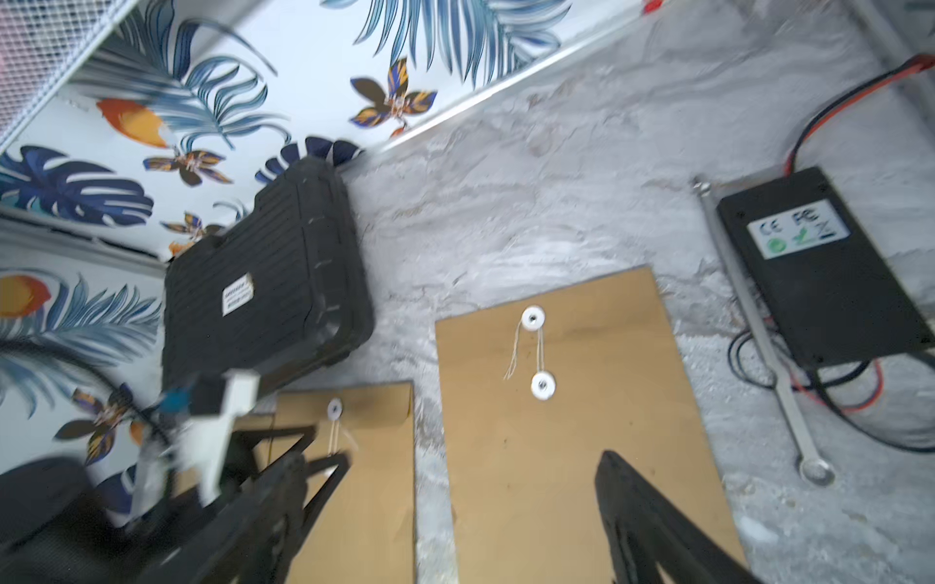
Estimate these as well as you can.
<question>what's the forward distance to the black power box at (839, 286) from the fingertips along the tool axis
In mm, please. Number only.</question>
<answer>157</answer>
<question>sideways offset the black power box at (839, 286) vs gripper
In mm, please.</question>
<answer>right by 286</answer>
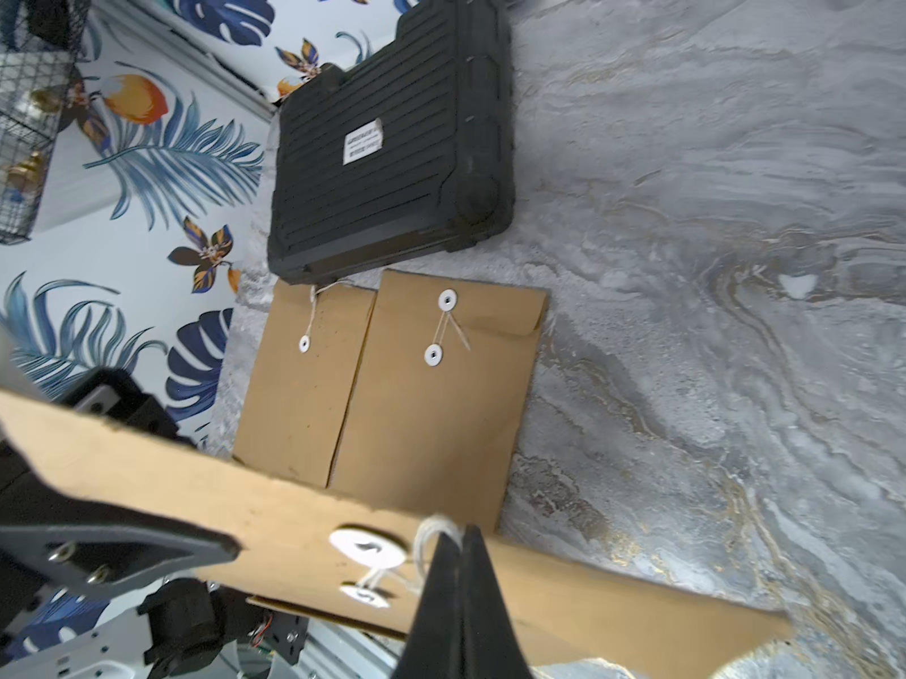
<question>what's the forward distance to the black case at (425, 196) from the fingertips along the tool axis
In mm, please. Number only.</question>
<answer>356</answer>
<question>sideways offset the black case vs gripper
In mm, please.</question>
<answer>left by 44</answer>
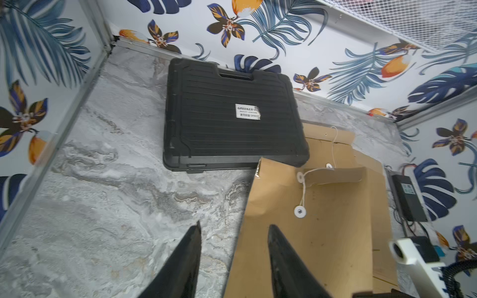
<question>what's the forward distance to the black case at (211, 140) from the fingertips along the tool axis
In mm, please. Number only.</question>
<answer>270</answer>
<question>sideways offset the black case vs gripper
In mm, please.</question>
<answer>left by 53</answer>
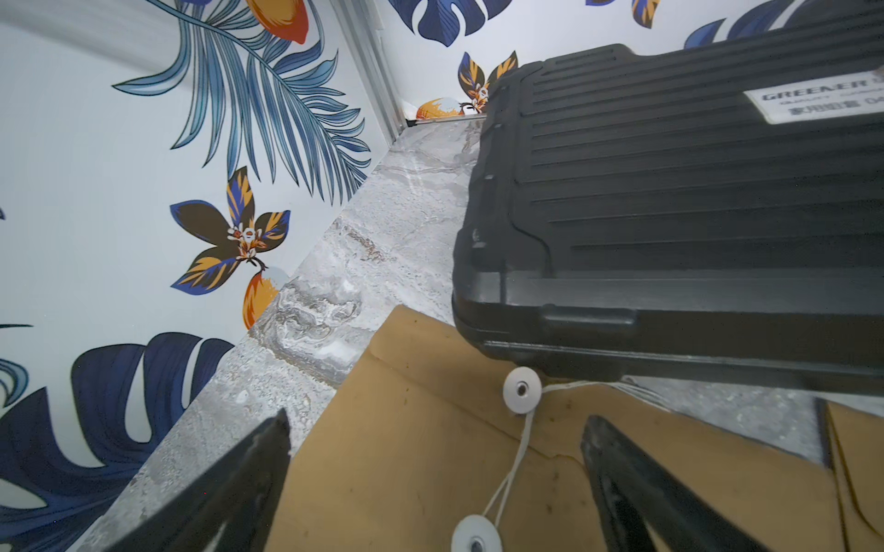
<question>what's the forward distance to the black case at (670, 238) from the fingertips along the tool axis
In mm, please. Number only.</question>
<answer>63</answer>
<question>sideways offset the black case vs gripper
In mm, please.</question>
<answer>right by 104</answer>
